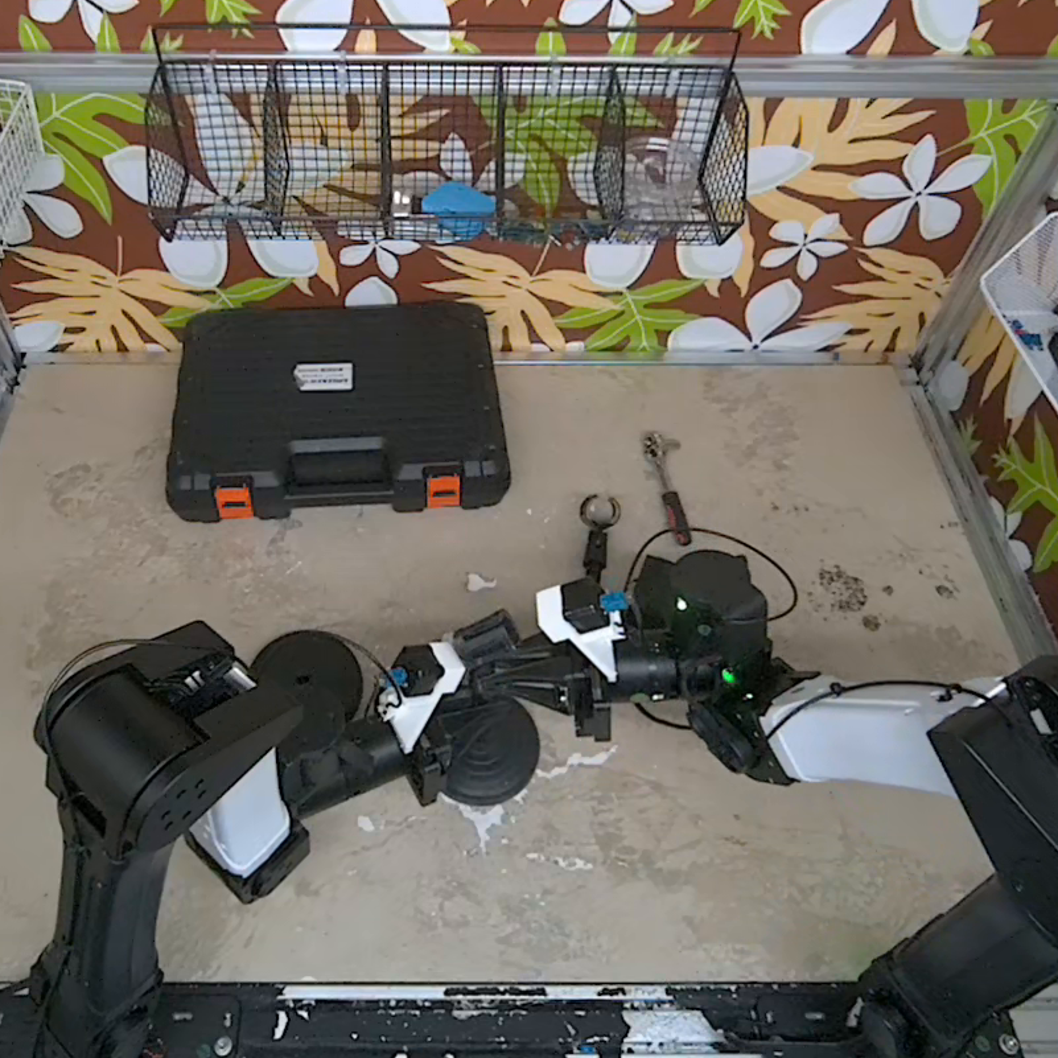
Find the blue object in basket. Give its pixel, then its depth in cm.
(462, 210), 96.5 cm
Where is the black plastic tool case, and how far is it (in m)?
(275, 407), 1.087 m
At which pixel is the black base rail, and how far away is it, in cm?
(111, 1041), 65.4 cm
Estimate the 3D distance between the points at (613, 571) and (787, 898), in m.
0.334
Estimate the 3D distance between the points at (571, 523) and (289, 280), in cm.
45.4
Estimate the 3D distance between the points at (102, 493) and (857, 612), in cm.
83.2
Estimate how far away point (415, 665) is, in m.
0.744
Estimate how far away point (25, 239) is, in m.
1.133
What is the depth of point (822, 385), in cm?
122.4
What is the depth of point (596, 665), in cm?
74.0
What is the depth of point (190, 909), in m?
0.827
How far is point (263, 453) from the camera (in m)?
1.039
